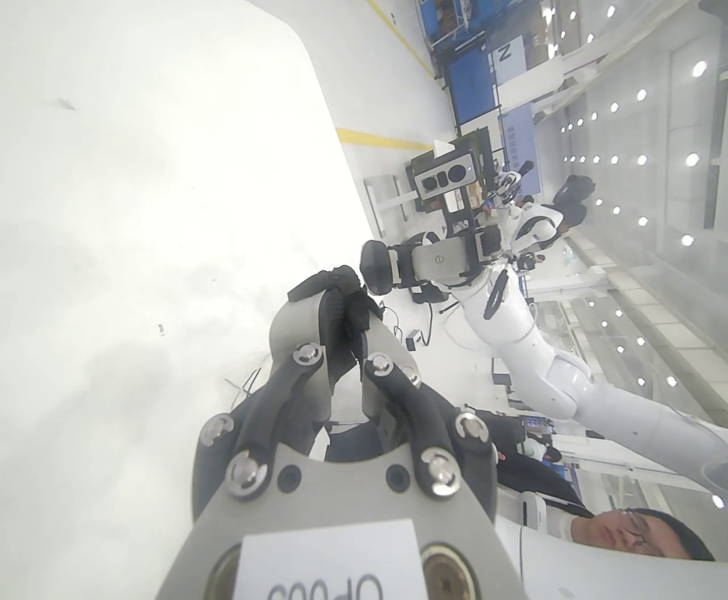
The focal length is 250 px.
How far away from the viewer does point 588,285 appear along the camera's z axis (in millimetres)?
4918

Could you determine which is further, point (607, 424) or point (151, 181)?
point (607, 424)

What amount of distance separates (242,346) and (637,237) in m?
6.901

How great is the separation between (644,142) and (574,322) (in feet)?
10.628

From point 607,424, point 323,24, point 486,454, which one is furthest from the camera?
point 323,24

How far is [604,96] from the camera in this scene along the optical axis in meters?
4.722

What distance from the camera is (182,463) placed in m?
0.254

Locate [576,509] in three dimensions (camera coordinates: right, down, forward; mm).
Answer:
(742, 691, 829)

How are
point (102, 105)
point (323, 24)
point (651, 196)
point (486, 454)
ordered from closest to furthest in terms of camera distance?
1. point (486, 454)
2. point (102, 105)
3. point (323, 24)
4. point (651, 196)

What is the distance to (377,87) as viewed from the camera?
259.7 centimetres

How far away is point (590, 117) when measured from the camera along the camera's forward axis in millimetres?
4939

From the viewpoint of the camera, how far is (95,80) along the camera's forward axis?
23.6 cm

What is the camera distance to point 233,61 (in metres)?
0.366

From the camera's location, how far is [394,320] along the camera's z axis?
2.168 m

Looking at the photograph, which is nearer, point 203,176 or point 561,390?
point 203,176

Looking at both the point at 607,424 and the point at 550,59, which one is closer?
the point at 607,424

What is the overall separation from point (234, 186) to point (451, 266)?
299 mm

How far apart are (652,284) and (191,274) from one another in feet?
22.510

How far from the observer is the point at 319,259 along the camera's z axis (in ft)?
1.549

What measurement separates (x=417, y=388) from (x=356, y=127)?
2.529m

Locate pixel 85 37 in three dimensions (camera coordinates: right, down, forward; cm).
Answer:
(-24.4, -24.0, 23.3)

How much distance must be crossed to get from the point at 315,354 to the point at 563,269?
6.789m

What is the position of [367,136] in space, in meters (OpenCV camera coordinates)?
(0.152, -1.453, 2.274)
